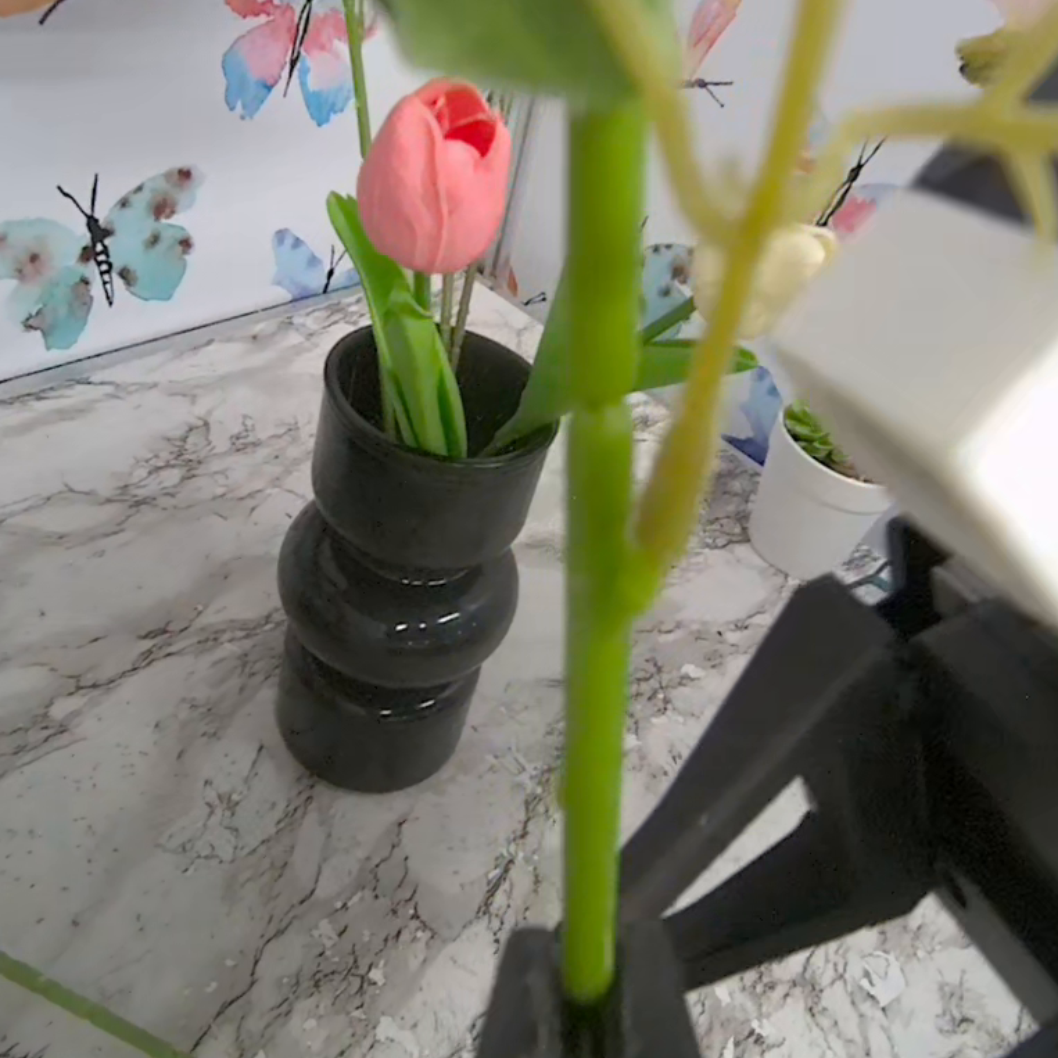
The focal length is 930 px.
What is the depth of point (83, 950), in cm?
34.2
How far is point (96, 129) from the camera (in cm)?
56.0
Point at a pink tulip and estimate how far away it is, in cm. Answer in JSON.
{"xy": [437, 158], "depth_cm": 20.2}
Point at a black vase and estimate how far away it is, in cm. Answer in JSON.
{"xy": [400, 545], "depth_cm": 34.8}
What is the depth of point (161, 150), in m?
0.601
